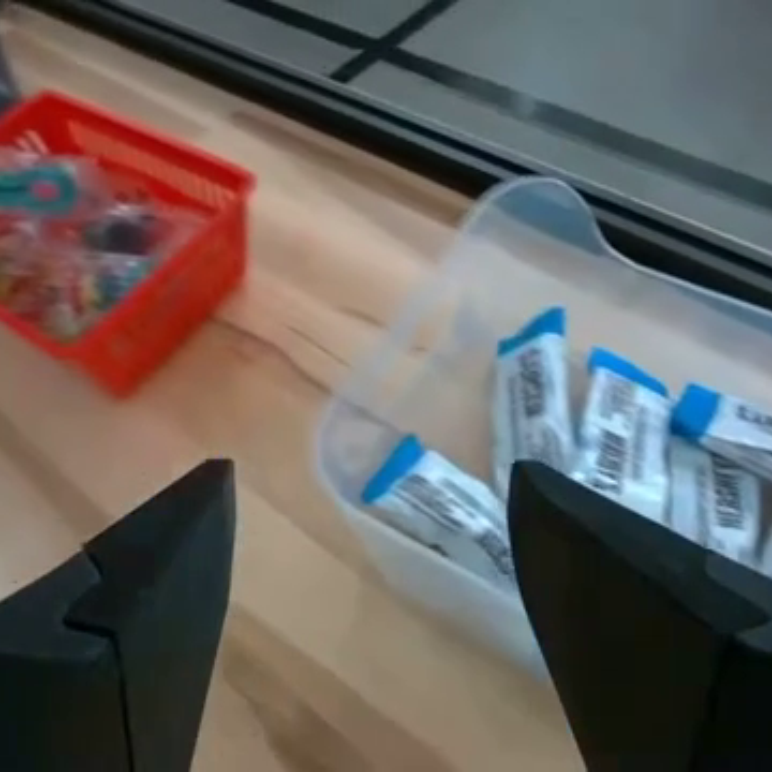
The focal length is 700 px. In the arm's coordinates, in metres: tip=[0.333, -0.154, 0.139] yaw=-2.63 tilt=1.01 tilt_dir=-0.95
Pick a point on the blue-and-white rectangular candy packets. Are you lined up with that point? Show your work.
Blue-and-white rectangular candy packets: at (713, 483)
Where the gripper would land if lowered straight down: (433, 704)
Error right in the image ≈ 0.099 m
Error up in the image ≈ 0.059 m
Image right, in the arm's axes = (cos(yaw), sin(yaw)) = (cos(-2.63), sin(-2.63)) = (-0.872, -0.490)
Image up, in the arm's axes = (-sin(yaw), cos(yaw)) = (0.490, -0.872)
Move = error right · image right + error up · image up = 0.099 · (-0.872, -0.490) + 0.059 · (0.490, -0.872) = (-0.057, -0.100) m
Goal = tip + move = (0.333, -0.154) + (-0.057, -0.100) = (0.276, -0.254) m
Distance to move = √((-0.057)² + (-0.100)²) = 0.115 m
Lined up (within 0.02 m)? 0.115 ≥ 0.02, so no
